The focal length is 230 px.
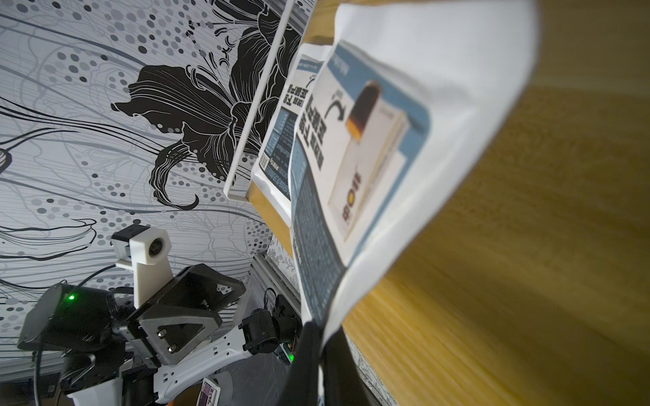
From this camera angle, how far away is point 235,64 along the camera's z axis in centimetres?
63.1

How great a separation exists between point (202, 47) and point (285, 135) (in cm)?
56.5

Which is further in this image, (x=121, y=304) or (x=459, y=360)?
(x=121, y=304)

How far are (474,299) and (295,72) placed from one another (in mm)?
197

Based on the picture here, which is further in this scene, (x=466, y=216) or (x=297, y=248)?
(x=297, y=248)

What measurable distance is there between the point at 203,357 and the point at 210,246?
1.122ft

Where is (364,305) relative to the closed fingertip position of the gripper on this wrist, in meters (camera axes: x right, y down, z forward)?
(0.023, 0.002, 0.029)

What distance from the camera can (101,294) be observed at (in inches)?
11.03

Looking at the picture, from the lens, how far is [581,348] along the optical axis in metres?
0.069

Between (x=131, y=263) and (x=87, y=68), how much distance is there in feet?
1.539

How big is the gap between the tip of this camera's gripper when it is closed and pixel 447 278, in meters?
0.057

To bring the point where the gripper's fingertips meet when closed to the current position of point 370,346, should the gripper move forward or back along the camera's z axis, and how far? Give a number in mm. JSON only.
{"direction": "forward", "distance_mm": 24}

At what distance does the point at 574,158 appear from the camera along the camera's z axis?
7.4 centimetres

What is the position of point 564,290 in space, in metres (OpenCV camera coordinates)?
(0.078, 0.026, 0.073)

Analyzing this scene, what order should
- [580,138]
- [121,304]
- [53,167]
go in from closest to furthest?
[580,138]
[121,304]
[53,167]

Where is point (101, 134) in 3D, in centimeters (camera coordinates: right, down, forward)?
(-49.7, -14.4, 51.1)

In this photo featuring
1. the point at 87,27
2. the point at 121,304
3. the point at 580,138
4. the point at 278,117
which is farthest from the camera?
the point at 87,27

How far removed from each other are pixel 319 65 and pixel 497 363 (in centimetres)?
19.1

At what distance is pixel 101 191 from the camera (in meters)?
0.543

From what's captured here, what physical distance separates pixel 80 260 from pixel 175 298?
1.652ft

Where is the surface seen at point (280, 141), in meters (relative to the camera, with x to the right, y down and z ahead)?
(-0.035, -0.049, 0.193)

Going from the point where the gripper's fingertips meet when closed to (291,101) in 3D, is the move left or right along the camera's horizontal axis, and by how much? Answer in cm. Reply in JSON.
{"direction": "left", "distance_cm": 2.6}

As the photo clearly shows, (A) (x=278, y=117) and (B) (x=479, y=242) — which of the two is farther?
(A) (x=278, y=117)

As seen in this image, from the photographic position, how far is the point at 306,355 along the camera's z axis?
0.073 metres

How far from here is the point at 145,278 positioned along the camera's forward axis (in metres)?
0.267

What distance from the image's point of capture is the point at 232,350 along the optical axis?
1.698ft

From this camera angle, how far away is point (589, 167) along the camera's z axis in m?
0.072
